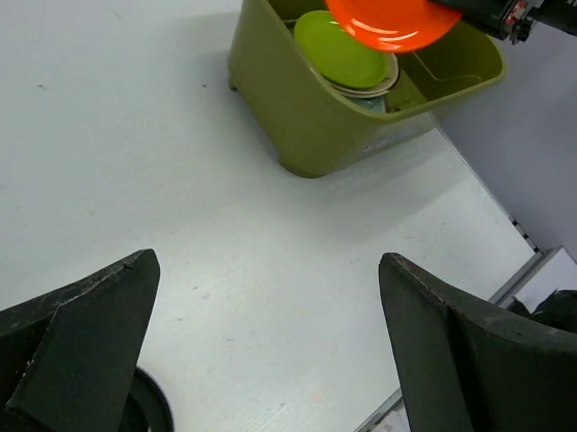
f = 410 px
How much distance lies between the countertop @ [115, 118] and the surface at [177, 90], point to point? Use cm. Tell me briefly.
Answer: Roughly 9.9 centimetres in a straight line.
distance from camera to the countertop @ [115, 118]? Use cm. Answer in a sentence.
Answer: It's roughly 50.0 centimetres from the lens.
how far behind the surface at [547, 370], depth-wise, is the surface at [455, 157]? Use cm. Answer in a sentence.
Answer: My estimate is 68.4 centimetres.
